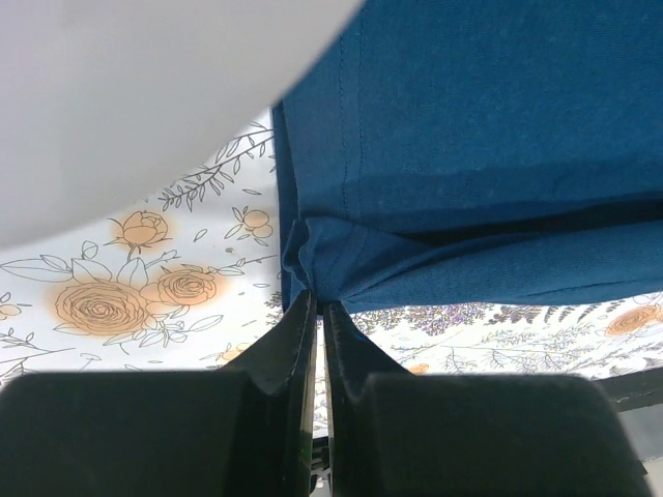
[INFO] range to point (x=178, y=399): 3.2cm
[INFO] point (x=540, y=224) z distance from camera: 19.4cm
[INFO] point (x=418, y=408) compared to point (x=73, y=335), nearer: point (x=418, y=408)
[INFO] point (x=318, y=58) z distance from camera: 12.7cm
